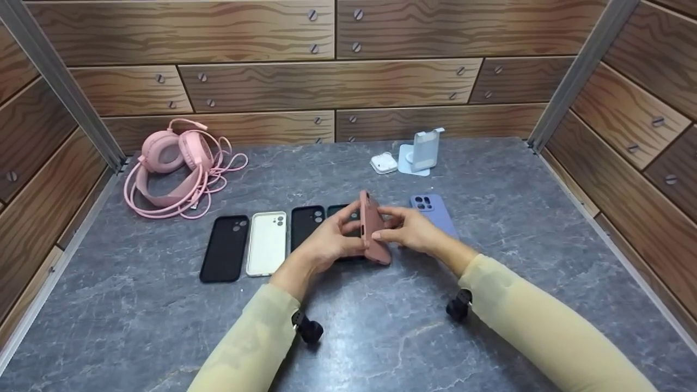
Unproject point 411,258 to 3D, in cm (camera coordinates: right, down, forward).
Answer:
(14.9, 13.7, 59.1)

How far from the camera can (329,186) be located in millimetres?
723

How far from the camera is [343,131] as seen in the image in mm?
814

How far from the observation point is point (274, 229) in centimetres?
63.3

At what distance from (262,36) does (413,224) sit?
494 millimetres

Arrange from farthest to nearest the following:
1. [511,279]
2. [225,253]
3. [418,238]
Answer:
1. [225,253]
2. [418,238]
3. [511,279]

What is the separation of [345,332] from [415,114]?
57.1 cm

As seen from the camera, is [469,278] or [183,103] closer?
[469,278]

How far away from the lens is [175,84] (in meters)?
0.684

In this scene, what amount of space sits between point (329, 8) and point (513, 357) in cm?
71.5

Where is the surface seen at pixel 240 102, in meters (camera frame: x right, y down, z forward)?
(-0.239, -0.216, 0.728)

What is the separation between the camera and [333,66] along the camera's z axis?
2.239 feet

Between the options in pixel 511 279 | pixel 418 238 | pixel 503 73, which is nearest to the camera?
pixel 511 279

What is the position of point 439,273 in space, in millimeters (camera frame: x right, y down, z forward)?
(196, 162, 568)

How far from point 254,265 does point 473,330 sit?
408mm

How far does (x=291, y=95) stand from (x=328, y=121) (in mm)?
121

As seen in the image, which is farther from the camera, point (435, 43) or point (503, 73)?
point (503, 73)

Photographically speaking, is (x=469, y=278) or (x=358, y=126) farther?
(x=358, y=126)

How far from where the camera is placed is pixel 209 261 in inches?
22.70

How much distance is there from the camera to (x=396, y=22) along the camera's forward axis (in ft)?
2.056

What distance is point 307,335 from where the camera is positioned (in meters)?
0.453

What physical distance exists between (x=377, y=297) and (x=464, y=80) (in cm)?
56.4

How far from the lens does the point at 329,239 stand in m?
0.500
